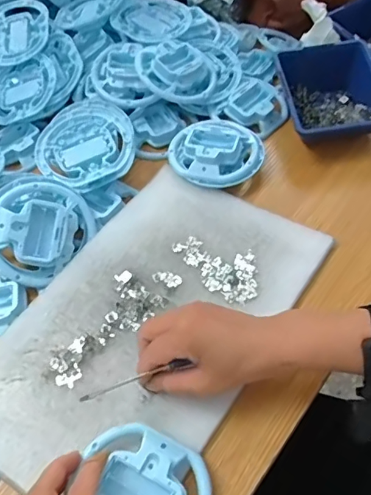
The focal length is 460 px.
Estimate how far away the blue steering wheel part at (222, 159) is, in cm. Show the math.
Edges: (167, 154), (265, 154)
True size ≈ 11.6 cm
Size in pixels = 265 − 167 = 98 px
Distance from the camera = focal length × true size ÷ size in pixels = 460 × 11.6 ÷ 98 = 54.4 cm
